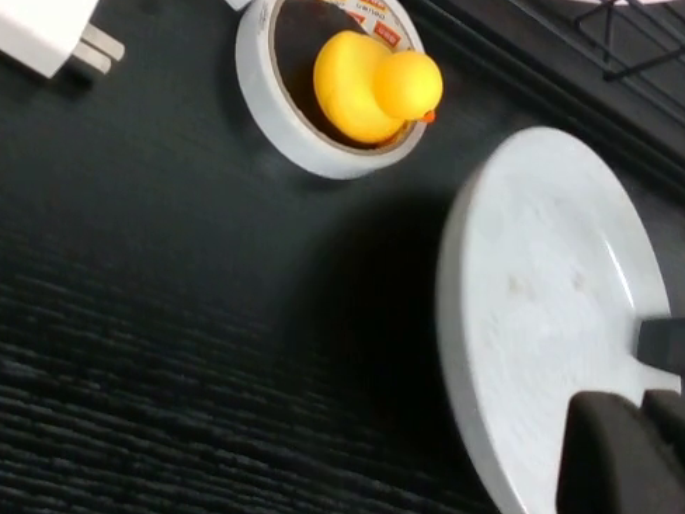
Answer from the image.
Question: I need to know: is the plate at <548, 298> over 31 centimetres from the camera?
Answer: yes

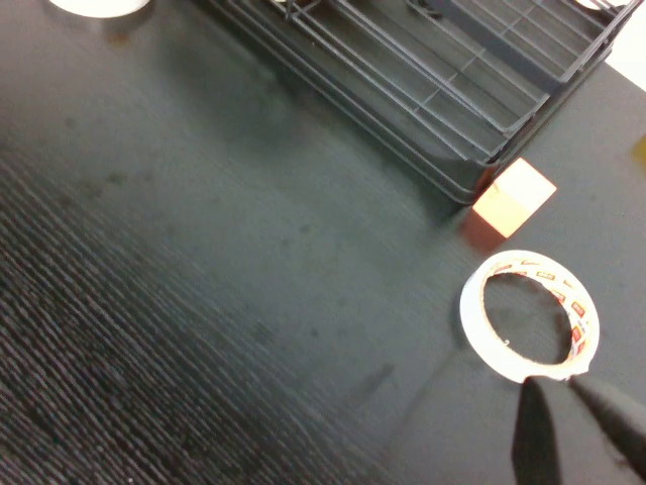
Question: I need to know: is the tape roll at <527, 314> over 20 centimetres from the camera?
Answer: yes

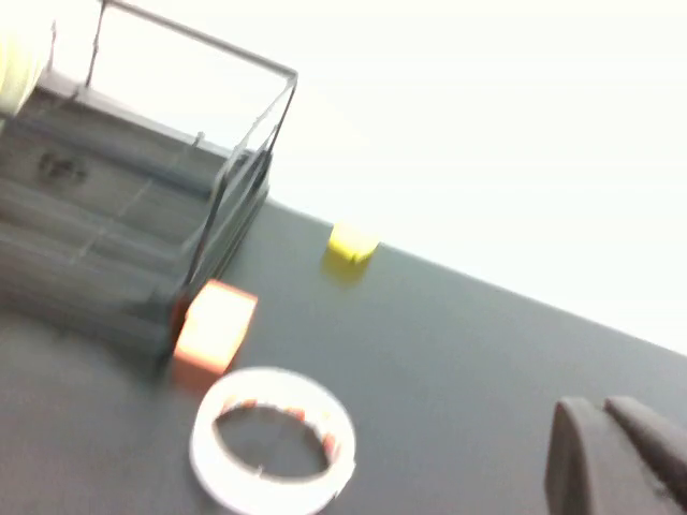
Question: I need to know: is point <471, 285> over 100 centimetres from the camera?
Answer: no

